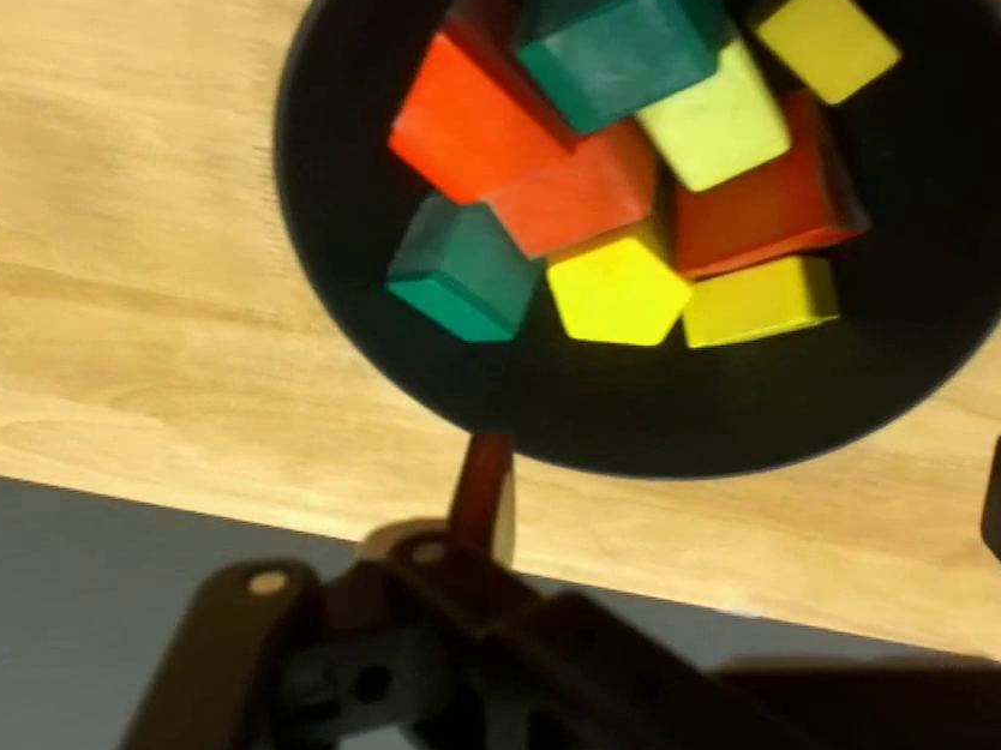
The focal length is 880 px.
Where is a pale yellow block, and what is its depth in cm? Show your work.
Position in the image: (718, 127)
Opposite edges: (665, 159), (768, 90)
Apparent span = √((768 - 665)² + (159 - 90)²) = 124 px
Actual span ≈ 2.9 cm
Depth = focal length × actual span / apparent span = 880 × 2.9 / 124 = 20.6 cm
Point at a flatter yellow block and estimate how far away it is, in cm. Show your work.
Position in the image: (762, 303)
Opposite edges: (683, 322), (832, 283)
Apparent span = √((832 - 683)² + (322 - 283)²) = 154 px
Actual span ≈ 4.3 cm
Depth = focal length × actual span / apparent span = 880 × 4.3 / 154 = 24.6 cm
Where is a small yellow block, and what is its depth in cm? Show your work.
Position in the image: (839, 45)
Opposite edges: (789, 70), (856, 3)
Apparent span = √((856 - 789)² + (70 - 3)²) = 95 px
Actual span ≈ 2.1 cm
Depth = focal length × actual span / apparent span = 880 × 2.1 / 95 = 19.5 cm
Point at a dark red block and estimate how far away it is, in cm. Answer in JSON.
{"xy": [754, 219], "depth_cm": 22.6}
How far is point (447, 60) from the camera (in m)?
0.189
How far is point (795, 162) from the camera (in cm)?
22.2
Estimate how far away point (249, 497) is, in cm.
41.7
